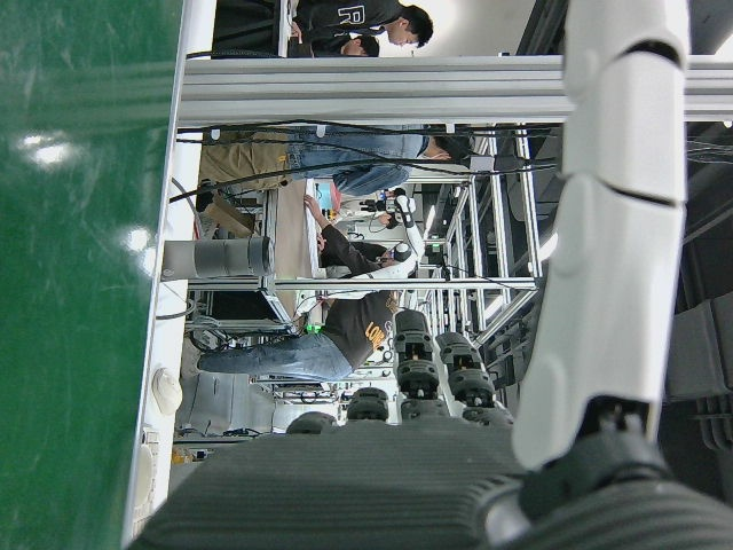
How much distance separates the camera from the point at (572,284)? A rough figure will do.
I'd estimate 3 in.
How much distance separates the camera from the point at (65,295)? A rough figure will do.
I'd estimate 8 in.
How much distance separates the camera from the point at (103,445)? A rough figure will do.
I'd estimate 10 in.
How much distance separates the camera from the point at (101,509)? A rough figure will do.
I'd estimate 10 in.
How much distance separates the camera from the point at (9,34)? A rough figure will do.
I'd estimate 7 in.
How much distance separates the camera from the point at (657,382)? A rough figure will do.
I'd estimate 3 in.
